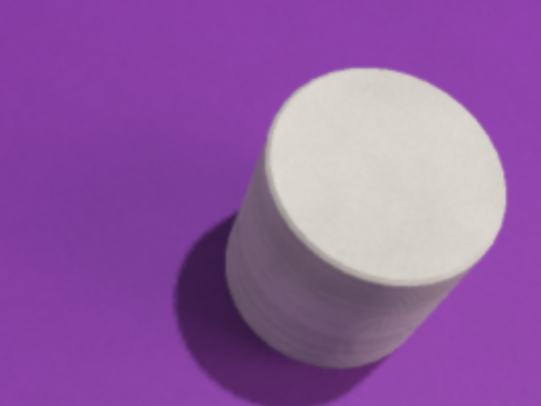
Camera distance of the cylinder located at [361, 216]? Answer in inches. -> approximately 8.1 in
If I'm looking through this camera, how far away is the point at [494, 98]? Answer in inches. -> approximately 11.7 in
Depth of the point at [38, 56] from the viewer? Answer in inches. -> approximately 10.7 in
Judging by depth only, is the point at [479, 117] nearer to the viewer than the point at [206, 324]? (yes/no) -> no
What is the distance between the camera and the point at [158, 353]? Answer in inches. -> approximately 9.3 in
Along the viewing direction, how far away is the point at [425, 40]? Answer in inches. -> approximately 11.9 in
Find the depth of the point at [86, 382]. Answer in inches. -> approximately 9.1 in
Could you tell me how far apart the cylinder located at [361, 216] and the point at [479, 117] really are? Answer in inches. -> approximately 3.9 in
